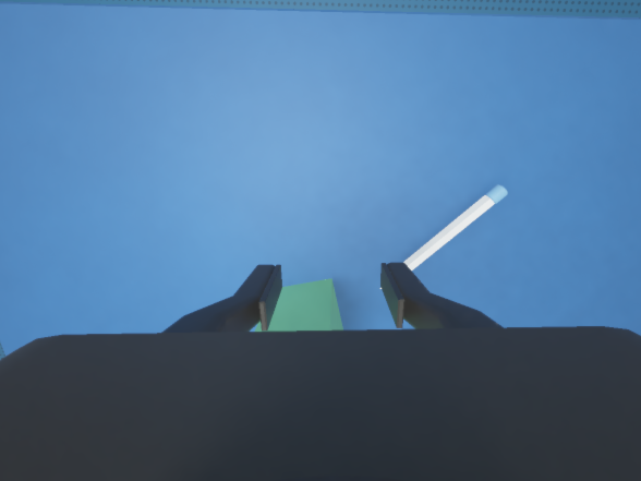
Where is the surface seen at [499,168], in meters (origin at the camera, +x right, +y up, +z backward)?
(0.136, 0.055, -0.195)

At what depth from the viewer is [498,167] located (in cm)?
19.5

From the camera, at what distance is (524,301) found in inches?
8.97

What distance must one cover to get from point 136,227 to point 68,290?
9.7cm

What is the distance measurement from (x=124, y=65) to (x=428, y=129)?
221 millimetres

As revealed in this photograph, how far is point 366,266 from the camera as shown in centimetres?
22.7

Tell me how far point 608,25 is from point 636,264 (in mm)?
182

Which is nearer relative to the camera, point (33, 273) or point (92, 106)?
point (92, 106)

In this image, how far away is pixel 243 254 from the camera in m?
0.23

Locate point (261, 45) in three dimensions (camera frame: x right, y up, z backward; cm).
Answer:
(-4.0, 13.4, -18.0)

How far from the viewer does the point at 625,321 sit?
0.748 feet

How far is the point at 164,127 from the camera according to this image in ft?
0.66

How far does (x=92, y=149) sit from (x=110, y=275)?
0.11 m

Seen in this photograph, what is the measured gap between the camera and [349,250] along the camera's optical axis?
223mm

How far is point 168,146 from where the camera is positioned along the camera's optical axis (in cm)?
20.6

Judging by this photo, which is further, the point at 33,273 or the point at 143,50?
the point at 33,273

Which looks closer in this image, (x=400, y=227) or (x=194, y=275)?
(x=400, y=227)
